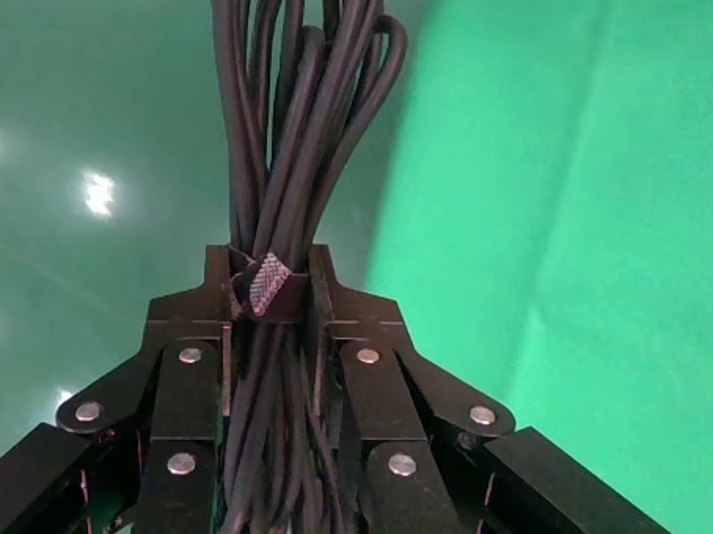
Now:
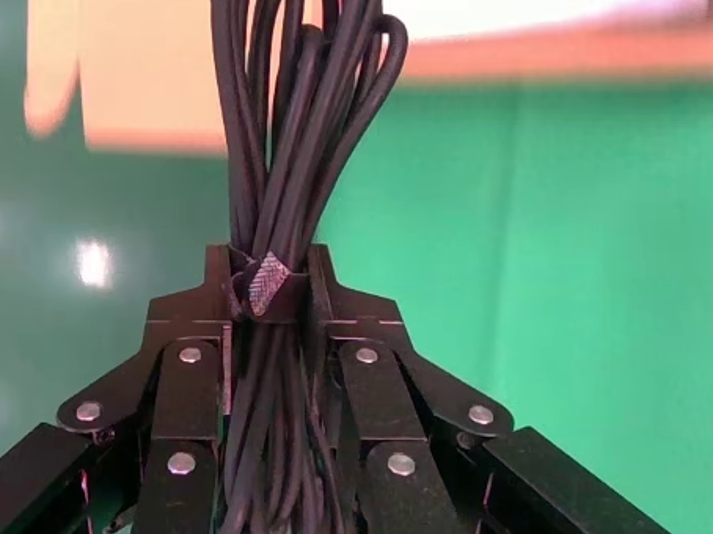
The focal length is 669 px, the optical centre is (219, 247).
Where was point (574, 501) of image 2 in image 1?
on the gripper
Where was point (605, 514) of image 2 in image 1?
on the gripper
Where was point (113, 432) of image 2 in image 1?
on the gripper
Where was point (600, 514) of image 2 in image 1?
on the gripper
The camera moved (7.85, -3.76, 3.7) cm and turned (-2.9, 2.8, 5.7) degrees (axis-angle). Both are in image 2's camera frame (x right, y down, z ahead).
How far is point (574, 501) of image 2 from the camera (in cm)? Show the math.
Match in image 1: it moves with the camera, so can't triangulate
Depth by eye ≈ 8.9 cm
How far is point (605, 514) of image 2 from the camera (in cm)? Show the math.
Match in image 1: it moves with the camera, so can't triangulate
Depth by eye ≈ 8.7 cm
